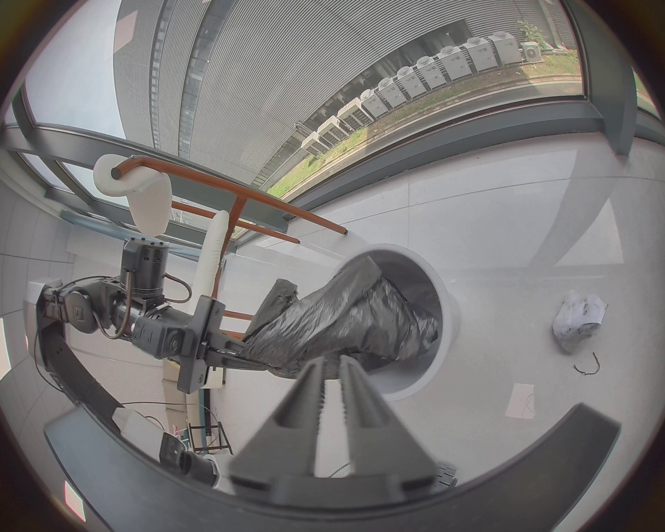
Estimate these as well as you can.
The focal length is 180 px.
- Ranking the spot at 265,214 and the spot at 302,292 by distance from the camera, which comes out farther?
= spot at 265,214
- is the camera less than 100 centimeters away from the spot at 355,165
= Yes
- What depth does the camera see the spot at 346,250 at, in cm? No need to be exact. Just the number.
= 66
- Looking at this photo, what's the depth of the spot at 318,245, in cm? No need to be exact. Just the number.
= 79
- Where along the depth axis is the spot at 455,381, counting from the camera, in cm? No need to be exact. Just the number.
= 30
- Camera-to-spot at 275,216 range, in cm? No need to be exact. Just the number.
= 104
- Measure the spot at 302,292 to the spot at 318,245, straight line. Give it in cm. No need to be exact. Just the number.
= 22
